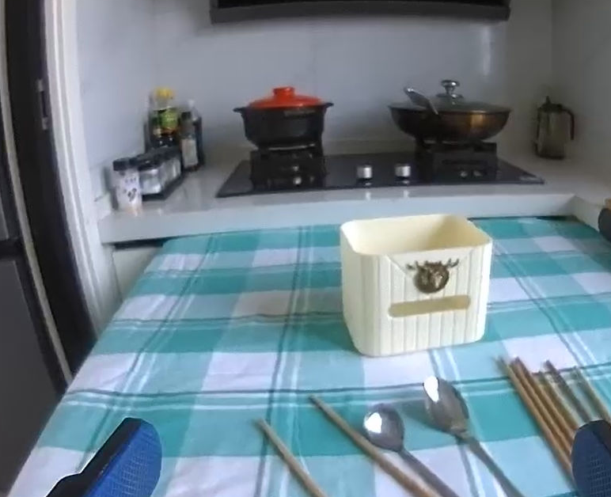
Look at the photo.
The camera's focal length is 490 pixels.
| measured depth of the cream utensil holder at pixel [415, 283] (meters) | 0.508 |
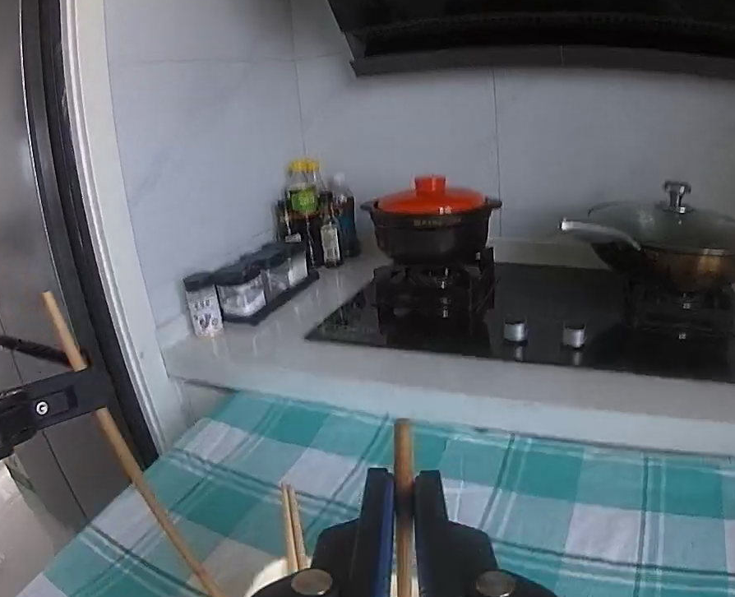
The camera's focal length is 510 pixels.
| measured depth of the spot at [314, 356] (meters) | 0.755 |
